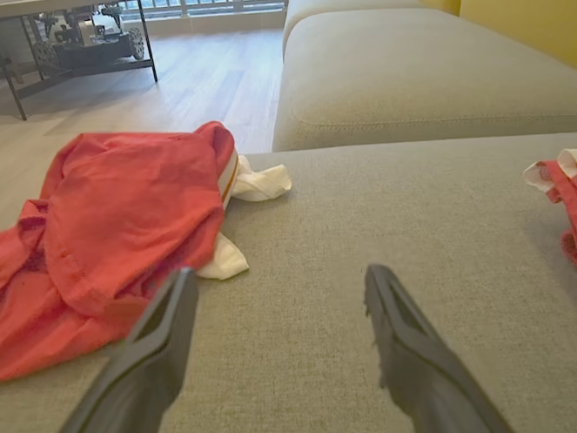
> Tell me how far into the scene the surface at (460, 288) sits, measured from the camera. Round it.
Its depth is about 26 centimetres.
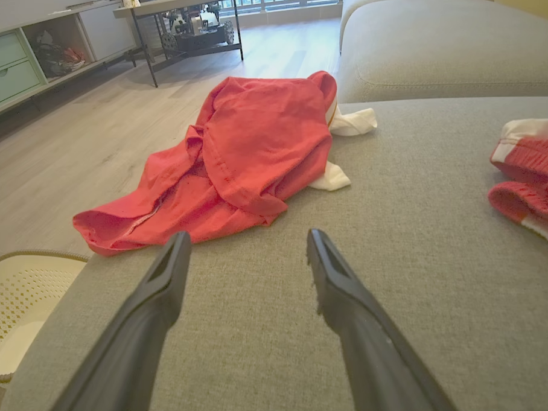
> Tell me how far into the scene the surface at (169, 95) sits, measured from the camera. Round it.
Its depth is about 163 centimetres.
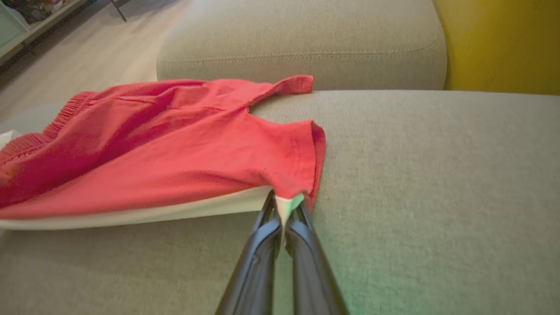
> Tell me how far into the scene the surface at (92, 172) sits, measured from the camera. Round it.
Its depth is about 19 centimetres.
